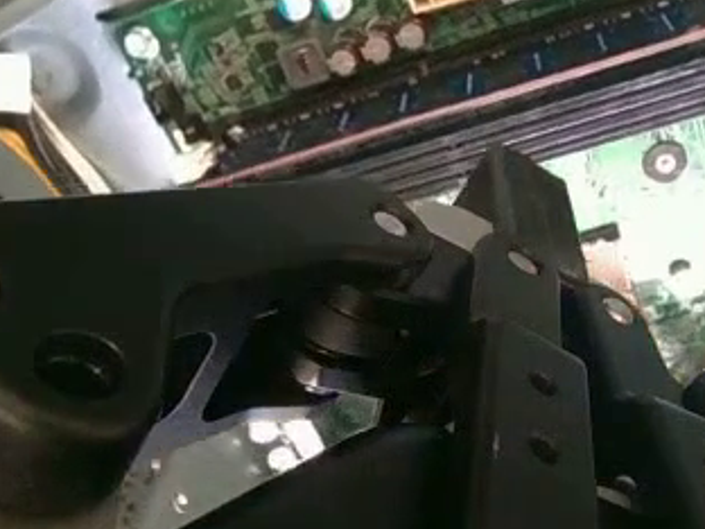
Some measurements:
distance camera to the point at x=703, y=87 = 0.21 m
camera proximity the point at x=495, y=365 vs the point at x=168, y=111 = The point at x=495, y=365
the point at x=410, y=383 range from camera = 0.11 m
